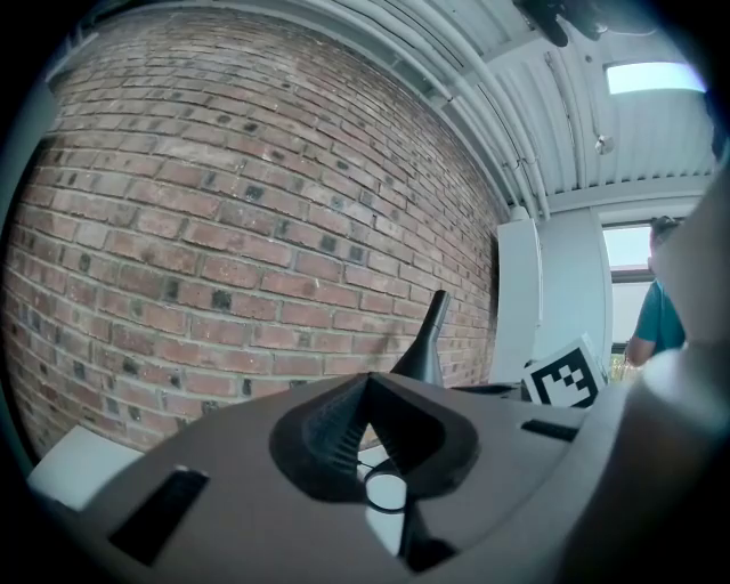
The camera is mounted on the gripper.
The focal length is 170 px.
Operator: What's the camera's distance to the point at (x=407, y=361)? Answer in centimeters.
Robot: The depth of the point at (x=407, y=361) is 34.0 cm.
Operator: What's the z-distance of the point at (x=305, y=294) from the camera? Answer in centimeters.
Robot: The point at (x=305, y=294) has a depth from the camera of 36.9 cm.
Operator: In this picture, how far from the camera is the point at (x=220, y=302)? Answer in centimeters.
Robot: In camera coordinates, the point at (x=220, y=302) has a depth of 27.0 cm.
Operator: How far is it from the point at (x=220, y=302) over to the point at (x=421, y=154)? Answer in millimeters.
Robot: distance from the point at (x=220, y=302) to the point at (x=421, y=154) is roughly 906 mm
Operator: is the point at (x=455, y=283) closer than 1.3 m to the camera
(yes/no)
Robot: yes
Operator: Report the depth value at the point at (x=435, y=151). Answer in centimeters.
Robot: The distance from the camera to the point at (x=435, y=151) is 71.1 cm.
